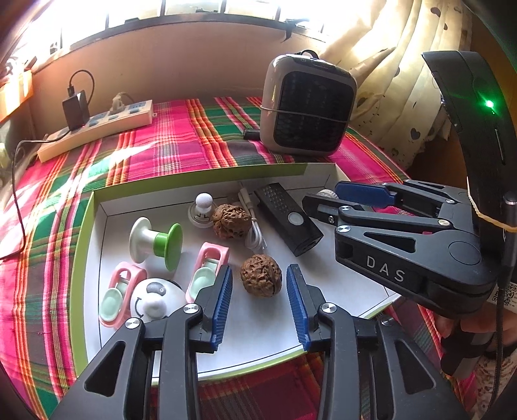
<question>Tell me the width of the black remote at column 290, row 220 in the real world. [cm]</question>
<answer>2.8 cm</answer>
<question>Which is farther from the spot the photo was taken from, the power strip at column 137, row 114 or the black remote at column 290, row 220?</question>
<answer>the power strip</answer>
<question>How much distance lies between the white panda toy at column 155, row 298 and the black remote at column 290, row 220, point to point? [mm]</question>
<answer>111 mm</answer>
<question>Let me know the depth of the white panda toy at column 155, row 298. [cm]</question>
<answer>9.7 cm</answer>
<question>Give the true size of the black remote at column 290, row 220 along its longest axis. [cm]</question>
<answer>6.6 cm</answer>
